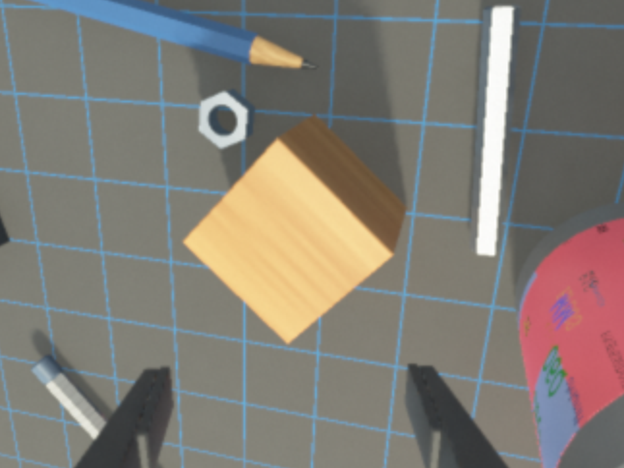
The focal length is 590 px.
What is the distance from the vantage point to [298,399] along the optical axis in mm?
234

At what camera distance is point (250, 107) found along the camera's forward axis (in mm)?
194

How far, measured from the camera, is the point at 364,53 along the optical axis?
0.606 ft

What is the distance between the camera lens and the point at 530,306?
169mm

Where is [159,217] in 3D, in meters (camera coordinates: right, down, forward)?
(-0.058, -0.006, 0.221)

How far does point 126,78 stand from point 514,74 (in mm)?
127

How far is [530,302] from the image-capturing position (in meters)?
0.171

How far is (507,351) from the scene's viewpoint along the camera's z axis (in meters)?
0.206

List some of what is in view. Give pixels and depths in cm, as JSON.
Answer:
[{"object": "pencil", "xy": [111, 6], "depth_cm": 18.9}, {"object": "cube", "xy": [300, 229], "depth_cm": 16.1}, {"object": "nut", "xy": [213, 124], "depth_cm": 19.8}]

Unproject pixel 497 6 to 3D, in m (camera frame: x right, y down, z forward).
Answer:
(0.050, -0.062, 0.165)

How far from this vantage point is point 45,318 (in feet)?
0.823

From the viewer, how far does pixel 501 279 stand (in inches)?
7.81
